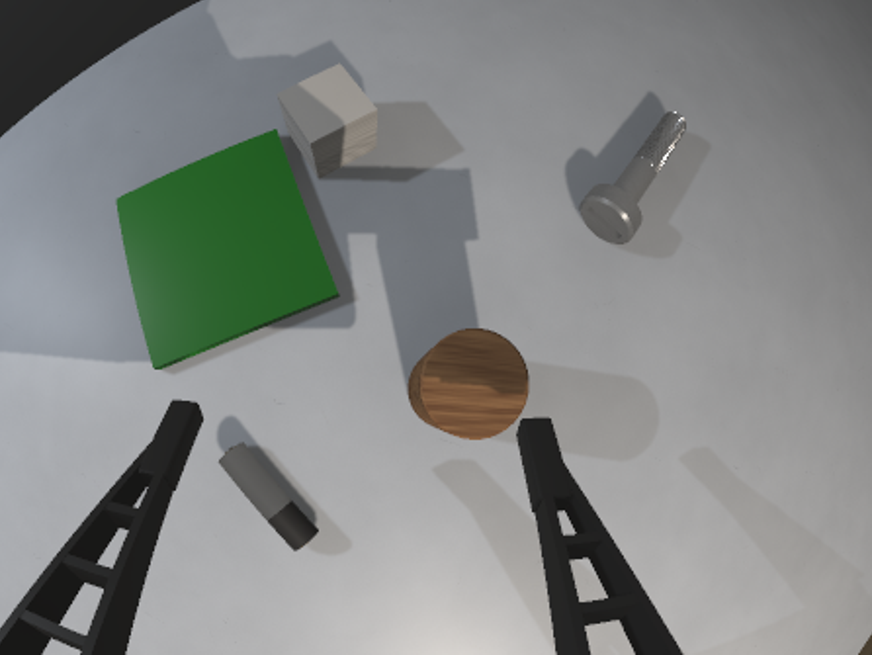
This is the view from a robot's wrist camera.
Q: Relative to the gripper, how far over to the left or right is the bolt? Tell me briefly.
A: Approximately 11.0 cm to the right.
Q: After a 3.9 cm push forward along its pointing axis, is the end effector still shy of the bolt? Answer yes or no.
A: yes
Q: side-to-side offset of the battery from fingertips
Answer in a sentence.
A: That's 4.1 cm to the left.
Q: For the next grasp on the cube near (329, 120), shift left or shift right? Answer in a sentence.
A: That's left.
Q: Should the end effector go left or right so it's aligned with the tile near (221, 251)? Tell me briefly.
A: left
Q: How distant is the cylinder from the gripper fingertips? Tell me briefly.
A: About 3.9 cm from the cylinder.
